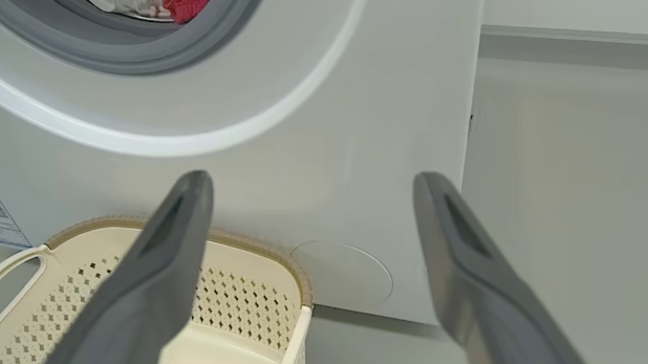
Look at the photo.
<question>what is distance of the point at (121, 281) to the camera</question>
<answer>From the lens, the point at (121, 281) is about 7.7 cm away.</answer>
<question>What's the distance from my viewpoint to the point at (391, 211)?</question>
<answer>The depth at the point at (391, 211) is 43.0 cm.</answer>
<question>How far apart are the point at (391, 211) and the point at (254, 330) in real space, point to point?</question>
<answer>A straight line from the point at (391, 211) to the point at (254, 330) would be 20.1 cm long.</answer>
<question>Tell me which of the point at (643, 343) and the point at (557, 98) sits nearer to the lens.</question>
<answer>Of the point at (643, 343) and the point at (557, 98), the one in front from the camera's view is the point at (643, 343).</answer>
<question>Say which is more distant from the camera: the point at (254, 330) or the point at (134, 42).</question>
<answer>Given the point at (254, 330) and the point at (134, 42), the farther one from the lens is the point at (254, 330).</answer>
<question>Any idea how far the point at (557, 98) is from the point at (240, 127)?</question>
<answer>distance from the point at (557, 98) to the point at (240, 127) is roughly 62.1 cm</answer>
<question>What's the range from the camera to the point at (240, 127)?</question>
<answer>The depth of the point at (240, 127) is 41.9 cm.</answer>
